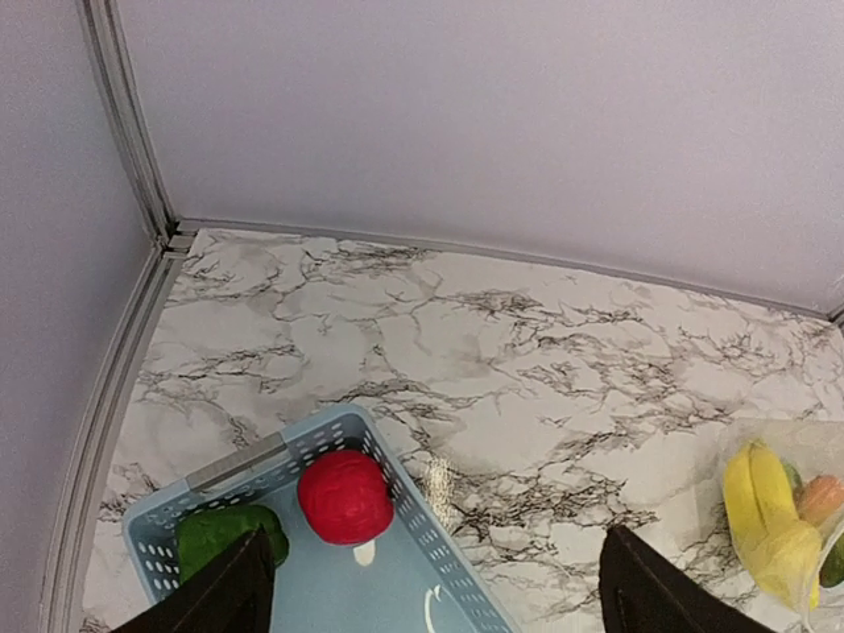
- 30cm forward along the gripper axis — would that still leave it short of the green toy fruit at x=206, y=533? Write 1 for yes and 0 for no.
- 0
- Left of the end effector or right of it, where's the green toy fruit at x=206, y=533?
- left
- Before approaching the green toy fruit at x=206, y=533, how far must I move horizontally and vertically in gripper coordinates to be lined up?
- left by 16.5cm, then down by 16.6cm
